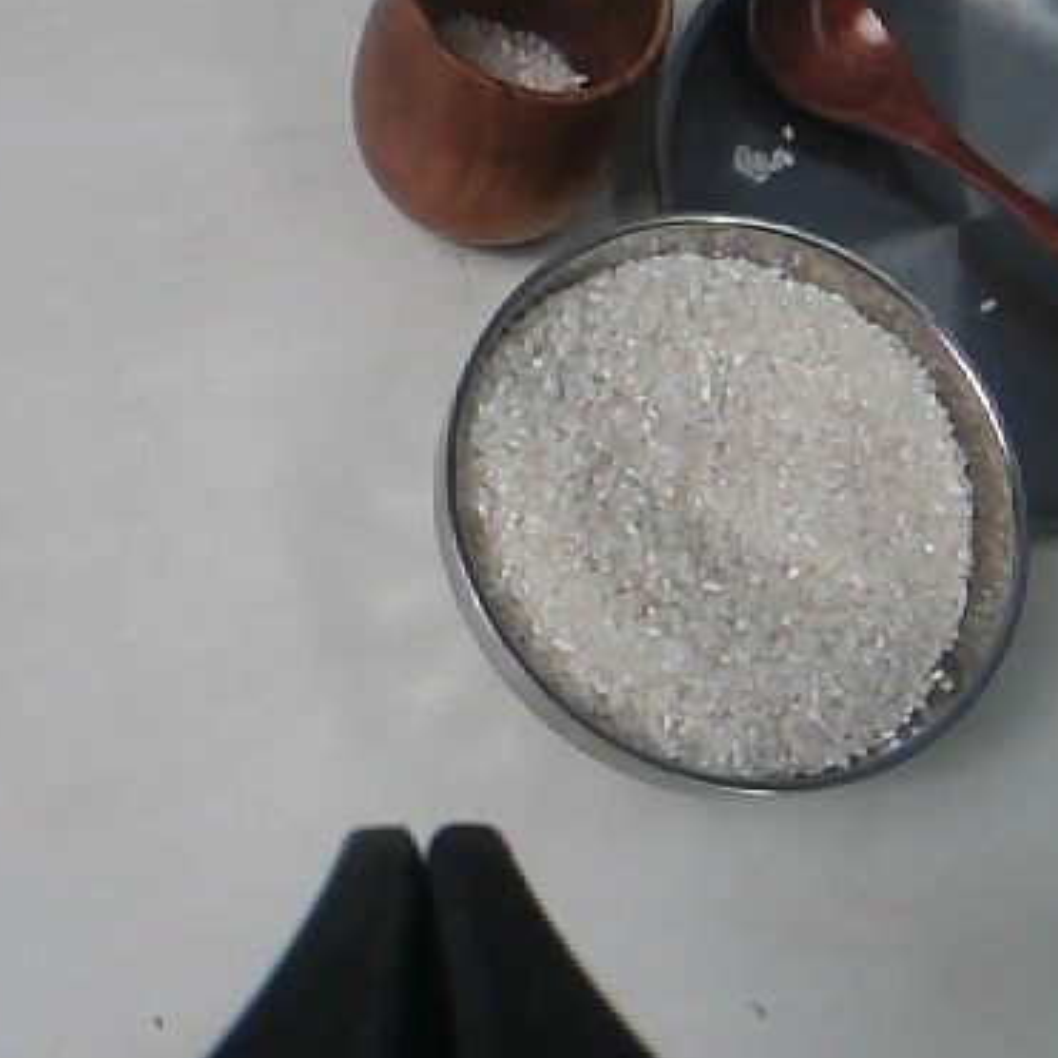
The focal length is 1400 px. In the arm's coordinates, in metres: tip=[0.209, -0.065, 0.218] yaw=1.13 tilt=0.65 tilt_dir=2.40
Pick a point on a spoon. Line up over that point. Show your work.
Spoon: pixel (825, 47)
Where the gripper would land: (205, 929)
Offset right in the image ≈ 0.172 m
Offset up in the image ≈ 0.254 m
Image right, in the arm's axes = (cos(yaw), sin(yaw)) = (cos(1.13), sin(1.13)) = (0.427, 0.904)
Image up, in the arm's axes = (-sin(yaw), cos(yaw)) = (-0.904, 0.427)
Move = offset right × image right + offset up × image up = 0.172 × (0.427, 0.904) + 0.254 × (-0.904, 0.427) = (-0.156, 0.264) m
New position = tip + move = (0.209, -0.065) + (-0.156, 0.264) = (0.053, 0.199) m
Distance to move = √((-0.156)² + 0.264²) = 0.307 m
Already lined up (within 0.02 m)? 0.307 ≥ 0.02, so no
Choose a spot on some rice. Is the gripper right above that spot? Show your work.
Rice: pixel (717, 509)
Where the gripper would land: (205, 929)
Offset right in the image ≈ 0.112 m
Offset up in the image ≈ 0.096 m
Image right, in the arm's axes = (cos(yaw), sin(yaw)) = (cos(1.13), sin(1.13)) = (0.427, 0.904)
Image up, in the arm's axes = (-sin(yaw), cos(yaw)) = (-0.904, 0.427)
Move = offset right × image right + offset up × image up = 0.112 × (0.427, 0.904) + 0.096 × (-0.904, 0.427) = (-0.039, 0.142) m
New position = tip + move = (0.209, -0.065) + (-0.039, 0.142) = (0.170, 0.077) m
Distance to move = √((-0.039)² + 0.142²) = 0.147 m
Lined up (within 0.02 m)? 0.147 ≥ 0.02, so no
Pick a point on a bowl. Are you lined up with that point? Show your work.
Bowl: pixel (799, 255)
Where the gripper would land: (205, 929)
Offset right in the image ≈ 0.133 m
Offset up in the image ≈ 0.159 m
Image right, in the arm's axes = (cos(yaw), sin(yaw)) = (cos(1.13), sin(1.13)) = (0.427, 0.904)
Image up, in the arm's axes = (-sin(yaw), cos(yaw)) = (-0.904, 0.427)
Move = offset right × image right + offset up × image up = 0.133 × (0.427, 0.904) + 0.159 × (-0.904, 0.427) = (-0.087, 0.188) m
New position = tip + move = (0.209, -0.065) + (-0.087, 0.188) = (0.122, 0.123) m
Distance to move = √((-0.087)² + 0.188²) = 0.207 m
Lined up (within 0.02 m)? 0.207 ≥ 0.02, so no
